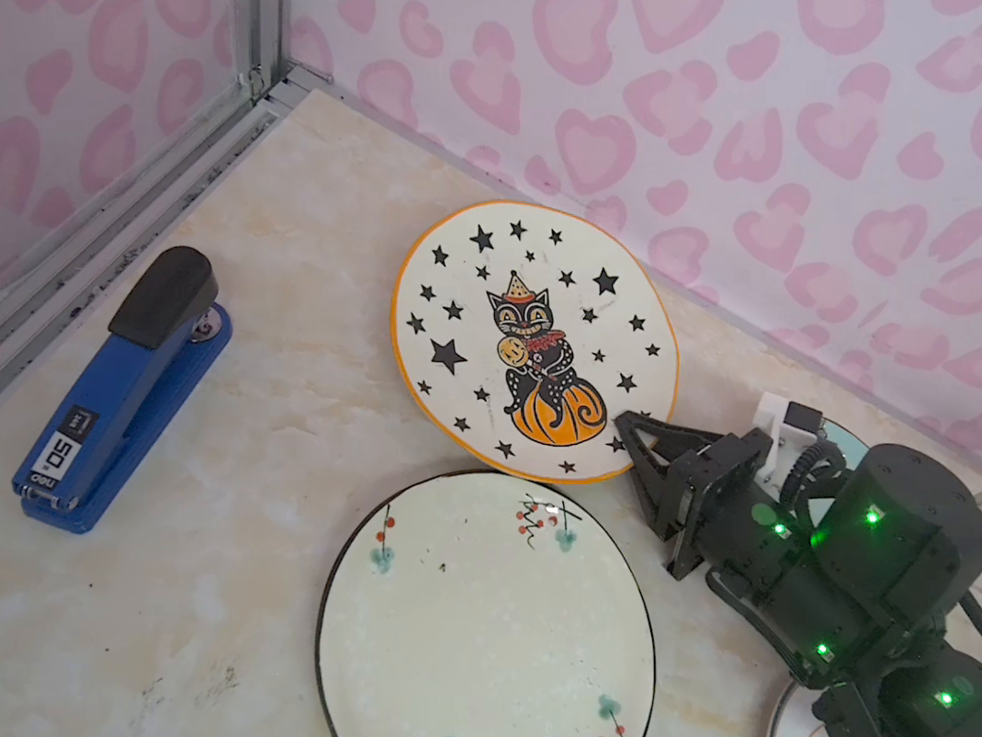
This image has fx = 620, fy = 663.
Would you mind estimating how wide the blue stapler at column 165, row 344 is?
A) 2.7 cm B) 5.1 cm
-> B)
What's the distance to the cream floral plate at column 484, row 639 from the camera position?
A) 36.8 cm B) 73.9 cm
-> A)
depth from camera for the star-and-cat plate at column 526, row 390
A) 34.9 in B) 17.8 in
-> B)
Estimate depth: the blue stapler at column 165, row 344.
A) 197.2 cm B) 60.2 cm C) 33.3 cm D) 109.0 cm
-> C)
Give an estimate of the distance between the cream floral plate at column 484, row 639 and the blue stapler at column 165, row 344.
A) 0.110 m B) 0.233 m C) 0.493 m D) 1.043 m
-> B)
